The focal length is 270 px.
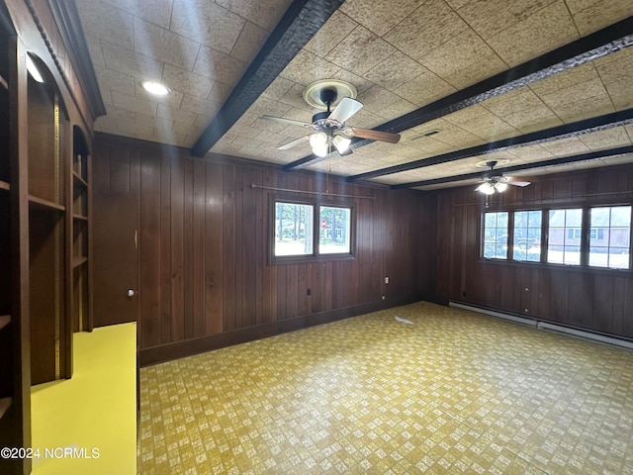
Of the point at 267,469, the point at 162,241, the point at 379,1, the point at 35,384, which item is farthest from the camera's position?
the point at 162,241

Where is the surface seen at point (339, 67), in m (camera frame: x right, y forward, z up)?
(0.14, 1.67, 1.05)

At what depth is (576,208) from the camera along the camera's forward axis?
4.42 metres

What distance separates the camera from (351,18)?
50.8 inches

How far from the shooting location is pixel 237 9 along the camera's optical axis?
1255 millimetres

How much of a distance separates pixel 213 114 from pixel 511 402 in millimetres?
3865

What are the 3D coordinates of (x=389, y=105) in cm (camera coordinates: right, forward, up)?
(58, 216, 106)

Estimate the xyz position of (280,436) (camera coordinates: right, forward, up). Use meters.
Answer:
(-0.28, 2.10, -1.55)

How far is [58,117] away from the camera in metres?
1.43

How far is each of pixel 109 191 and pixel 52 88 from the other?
1.22 meters

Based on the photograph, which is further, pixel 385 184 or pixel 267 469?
pixel 385 184

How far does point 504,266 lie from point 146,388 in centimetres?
602

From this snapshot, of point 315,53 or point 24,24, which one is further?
point 315,53

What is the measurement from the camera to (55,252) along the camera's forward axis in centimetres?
142

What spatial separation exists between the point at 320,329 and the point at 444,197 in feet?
13.6

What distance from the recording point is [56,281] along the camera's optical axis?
1.42 metres

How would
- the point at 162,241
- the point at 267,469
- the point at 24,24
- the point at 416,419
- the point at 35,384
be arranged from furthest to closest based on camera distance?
1. the point at 162,241
2. the point at 416,419
3. the point at 267,469
4. the point at 35,384
5. the point at 24,24

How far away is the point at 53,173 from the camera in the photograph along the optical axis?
4.57ft

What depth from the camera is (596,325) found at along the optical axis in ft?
13.8

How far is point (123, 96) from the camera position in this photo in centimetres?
210

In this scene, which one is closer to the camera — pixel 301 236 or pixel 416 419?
pixel 416 419

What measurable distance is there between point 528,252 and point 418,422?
4.25 metres

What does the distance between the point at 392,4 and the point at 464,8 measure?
33 centimetres
